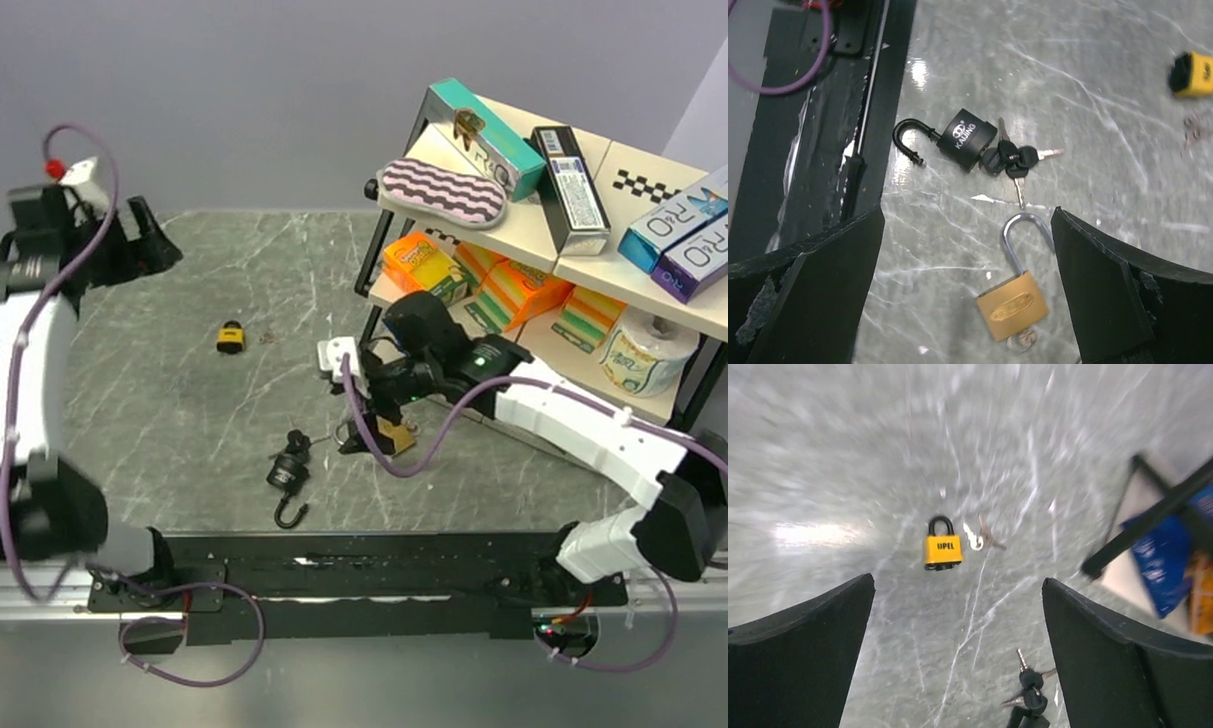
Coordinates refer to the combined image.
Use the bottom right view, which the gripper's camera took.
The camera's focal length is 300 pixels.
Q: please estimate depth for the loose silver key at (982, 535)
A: The camera is 42.2 cm from the loose silver key at (982, 535).
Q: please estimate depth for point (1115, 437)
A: The camera is 51.0 cm from point (1115, 437).
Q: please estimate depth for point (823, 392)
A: The camera is 35.2 cm from point (823, 392).
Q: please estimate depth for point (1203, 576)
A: The camera is 49.4 cm from point (1203, 576).
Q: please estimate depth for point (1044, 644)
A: The camera is 45.8 cm from point (1044, 644).
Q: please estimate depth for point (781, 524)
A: The camera is 33.7 cm from point (781, 524).
